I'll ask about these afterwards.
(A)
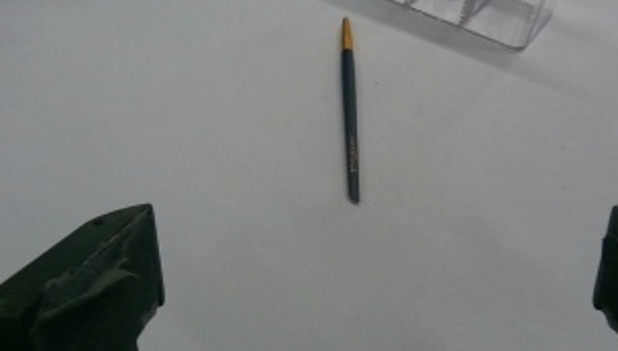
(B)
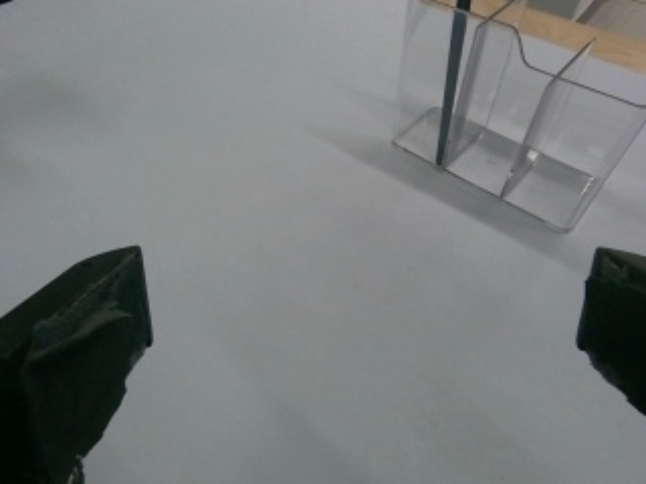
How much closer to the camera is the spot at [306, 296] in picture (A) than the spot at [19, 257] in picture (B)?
7.4cm

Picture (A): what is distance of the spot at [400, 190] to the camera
21.2cm

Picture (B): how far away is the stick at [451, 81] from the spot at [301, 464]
20.7cm

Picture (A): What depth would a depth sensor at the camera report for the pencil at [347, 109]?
24.5cm

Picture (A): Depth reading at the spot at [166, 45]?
29.2cm

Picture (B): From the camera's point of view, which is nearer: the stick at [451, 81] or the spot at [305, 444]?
the spot at [305, 444]

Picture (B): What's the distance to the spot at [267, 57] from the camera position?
38.2cm

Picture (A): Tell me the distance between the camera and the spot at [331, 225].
20.2cm

